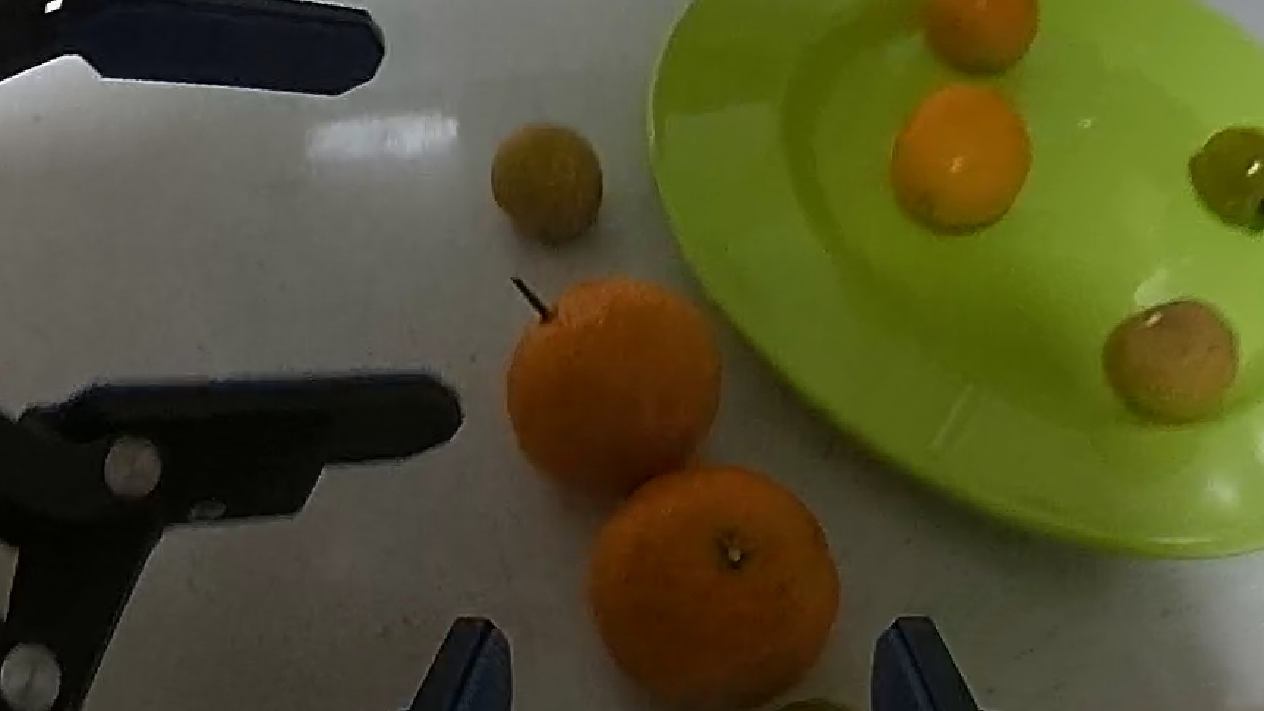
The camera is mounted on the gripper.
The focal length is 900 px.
- Between the orange at <715, 587> and the dark green fruit at <1244, 176>, which one is actually bigger?
= orange
- Which direction, right or left, gets the lime-green plate at <951, 348> over to the dark green fruit at <1244, 176>?
= right
- Considering the location of the lime-green plate at <951, 348>, what displacement along the camera's left/right, up/down and forward/back would the orange at <715, 587> need to reach it? Answer in cm. Use signs: + is right and up and forward.
= 5.3, 4.0, 5.5
- With the camera as the reference point, is the dark green fruit at <1244, 176> closer or farther than the orange at <715, 587>?
= farther
- The dark green fruit at <1244, 176> is the goal: which vertical direction on screen gets the lime-green plate at <951, 348> there?
= up
